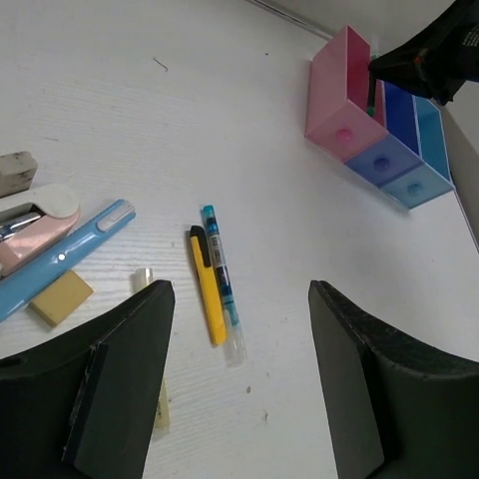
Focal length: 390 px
**Question:** Determine which object is narrower in real life: the pink stapler or the tan eraser located at (69, 291).
A. the tan eraser B. the pink stapler
**Answer:** A

**Question:** Toward which side of the image, left or right, must the tan eraser located at (69, 291) move to be horizontally centred?
A. right B. left
**Answer:** A

**Question:** To land on the tan eraser located at (69, 291), should the grey eraser located at (14, 170) move up or down on screen?
A. up B. down
**Answer:** B

**Question:** Along the camera's axes, how far is it from the pink stapler located at (25, 222) to the light blue pen located at (14, 293) in each of left/right, up/down and forward/back?
A. 0.3 cm left; 4.5 cm down; 0.6 cm back B. 0.3 cm left; 4.5 cm up; 0.6 cm back
**Answer:** A

**Question:** For the grey eraser located at (14, 170) to end up horizontally centred in the image, which way sideways does it need to move?
A. left B. right
**Answer:** B

